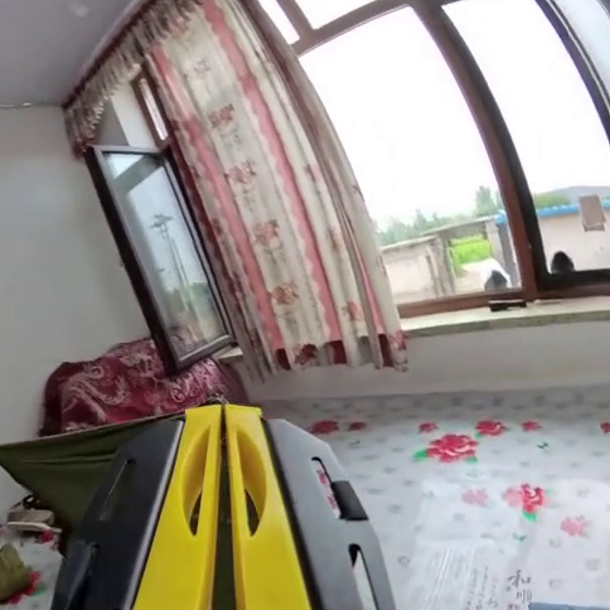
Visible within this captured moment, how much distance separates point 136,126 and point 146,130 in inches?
3.58

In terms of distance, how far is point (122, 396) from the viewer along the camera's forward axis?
2045 mm

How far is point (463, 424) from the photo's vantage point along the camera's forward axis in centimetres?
175.3

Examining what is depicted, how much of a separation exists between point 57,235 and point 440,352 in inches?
110.73

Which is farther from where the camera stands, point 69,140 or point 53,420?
point 69,140

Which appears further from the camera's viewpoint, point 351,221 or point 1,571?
point 351,221

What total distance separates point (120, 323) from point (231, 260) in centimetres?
109.9

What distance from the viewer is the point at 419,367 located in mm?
2130

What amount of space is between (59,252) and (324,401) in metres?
2.299

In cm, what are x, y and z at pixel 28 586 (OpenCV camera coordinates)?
(-120.3, 119.6, 88.0)

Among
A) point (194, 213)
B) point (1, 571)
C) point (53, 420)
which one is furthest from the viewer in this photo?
point (194, 213)

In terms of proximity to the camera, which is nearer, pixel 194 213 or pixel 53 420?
pixel 53 420

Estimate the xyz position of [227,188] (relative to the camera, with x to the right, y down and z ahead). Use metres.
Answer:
(-0.476, -0.795, 2.351)

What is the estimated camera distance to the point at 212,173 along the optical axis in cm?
233.5

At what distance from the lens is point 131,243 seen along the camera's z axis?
2226 mm

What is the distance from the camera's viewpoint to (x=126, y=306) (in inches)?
106.82

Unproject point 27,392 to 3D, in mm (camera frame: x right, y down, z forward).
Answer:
(-1886, 492, 1873)

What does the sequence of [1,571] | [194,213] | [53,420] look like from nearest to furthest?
1. [1,571]
2. [53,420]
3. [194,213]

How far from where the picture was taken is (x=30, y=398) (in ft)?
6.169

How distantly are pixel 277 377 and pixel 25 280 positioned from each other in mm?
2013

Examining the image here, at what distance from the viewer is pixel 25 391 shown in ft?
6.130

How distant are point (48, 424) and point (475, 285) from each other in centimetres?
294.2

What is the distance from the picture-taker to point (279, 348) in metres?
2.462
